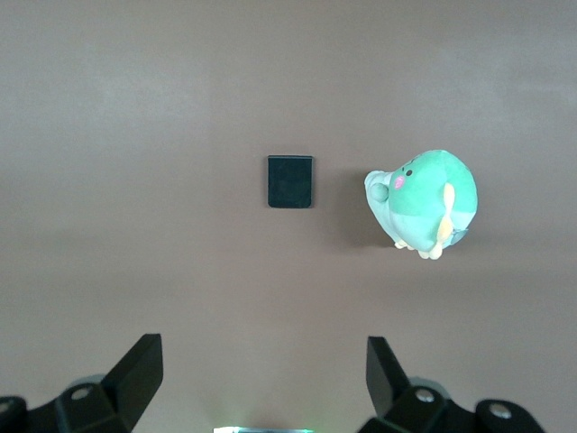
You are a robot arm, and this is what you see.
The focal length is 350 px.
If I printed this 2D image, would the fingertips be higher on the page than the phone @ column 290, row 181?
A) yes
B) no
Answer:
B
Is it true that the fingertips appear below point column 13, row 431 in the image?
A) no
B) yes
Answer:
A
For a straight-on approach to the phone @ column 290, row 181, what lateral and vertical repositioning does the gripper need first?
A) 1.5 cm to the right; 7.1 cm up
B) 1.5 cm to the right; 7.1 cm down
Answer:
A
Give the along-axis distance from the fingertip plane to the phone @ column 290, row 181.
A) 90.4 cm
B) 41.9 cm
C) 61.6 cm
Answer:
B
